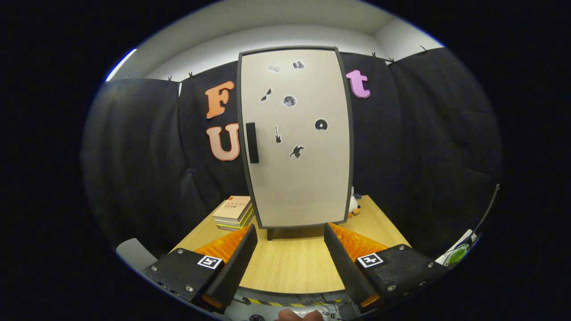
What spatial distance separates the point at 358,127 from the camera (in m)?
0.888

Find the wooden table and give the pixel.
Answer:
[290,267]

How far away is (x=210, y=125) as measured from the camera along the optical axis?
96.0cm

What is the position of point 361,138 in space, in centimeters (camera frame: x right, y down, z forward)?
(49.4, -21.7, 90.4)

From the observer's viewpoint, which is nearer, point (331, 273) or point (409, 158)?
point (331, 273)

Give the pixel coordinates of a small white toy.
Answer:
(353, 204)

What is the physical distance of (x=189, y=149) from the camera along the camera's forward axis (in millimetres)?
990

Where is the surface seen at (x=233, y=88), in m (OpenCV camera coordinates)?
(-0.419, -0.668, 0.890)

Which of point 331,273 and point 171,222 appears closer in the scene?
point 331,273

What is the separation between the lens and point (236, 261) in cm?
7.9

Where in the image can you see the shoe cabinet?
[296,138]

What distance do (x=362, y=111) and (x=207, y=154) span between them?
1.198 m

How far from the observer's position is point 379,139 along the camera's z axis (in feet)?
2.911

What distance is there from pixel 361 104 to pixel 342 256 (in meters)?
1.050

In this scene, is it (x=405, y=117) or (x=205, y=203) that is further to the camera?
(x=205, y=203)

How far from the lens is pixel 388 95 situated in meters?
0.789

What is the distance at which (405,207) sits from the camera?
96.3 cm

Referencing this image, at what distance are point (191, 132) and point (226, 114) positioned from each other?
351 millimetres

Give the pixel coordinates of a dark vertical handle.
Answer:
(252, 142)

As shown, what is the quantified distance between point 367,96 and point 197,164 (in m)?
1.417

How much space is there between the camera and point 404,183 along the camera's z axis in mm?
923
